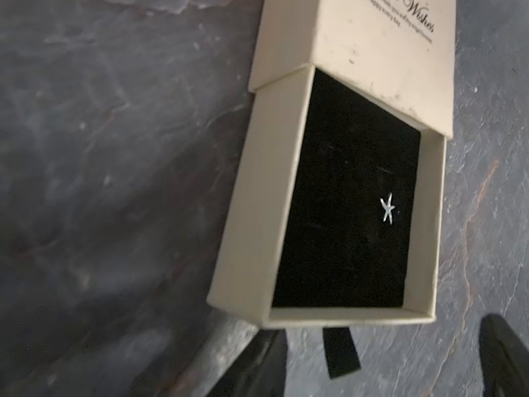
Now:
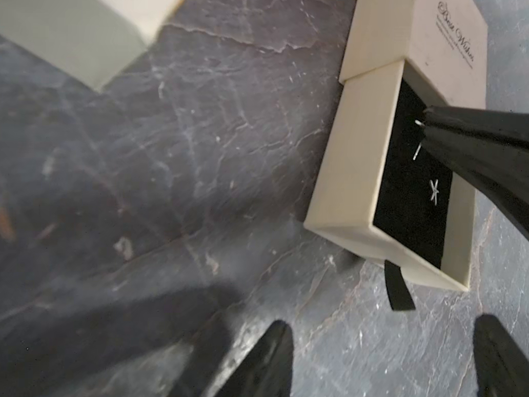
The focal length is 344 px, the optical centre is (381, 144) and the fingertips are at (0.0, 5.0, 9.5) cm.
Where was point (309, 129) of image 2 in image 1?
[226, 106]
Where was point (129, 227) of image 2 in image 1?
out of view
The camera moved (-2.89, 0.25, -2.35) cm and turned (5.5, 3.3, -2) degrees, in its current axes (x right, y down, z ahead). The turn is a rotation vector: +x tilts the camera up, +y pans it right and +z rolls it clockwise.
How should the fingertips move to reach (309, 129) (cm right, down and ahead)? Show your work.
Same point in image 1: (226, 106)
Lens distortion: small
Without the rotation = (226, 106) rotated by (-5.5, -3.3, 2) degrees = (204, 133)
Parallax in x = 204 - 309 = -105 px
Pixels from centre = 204 - 381 = -177 px
Depth = (focal length * move right - pixels from centre * move ahead) / parallax = (344 * (-2.89) - (-177) * (-2.35)) / (-105) = (-994.16 - 415.95) / (-105) = -1410.11 / (-105) = 13.4 cm
Right of the camera = (x - centre x) * depth / focal length = (309 - 381) * 13.4 / 344 = -2.8 cm
Down from the camera = (y - centre y) * depth / focal length = (129 - 144) * 13.4 / 344 = -0.6 cm
Offset = (right, down, depth) - fingertips = (-2.8, -0.6, 13.4) - (0.0, 5.0, 9.5) = (-2.8, -5.6, 3.9) cm
Between the fingers? no
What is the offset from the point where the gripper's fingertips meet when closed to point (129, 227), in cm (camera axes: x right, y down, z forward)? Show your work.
Same point in image 1: out of view, so can't triangulate
Estimated depth ≈ 8.3 cm
Right of the camera = (x - centre x) * depth / focal length = (129 - 381) * 8.3 / 344 = -6.1 cm
Down from the camera = (y - centre y) * depth / focal length = (227 - 144) * 8.3 / 344 = 2.0 cm
Offset = (right, down, depth) - fingertips = (-6.1, 2.0, 8.3) - (0.0, 5.0, 9.5) = (-6.1, -3.0, -1.2) cm
Between the fingers? no
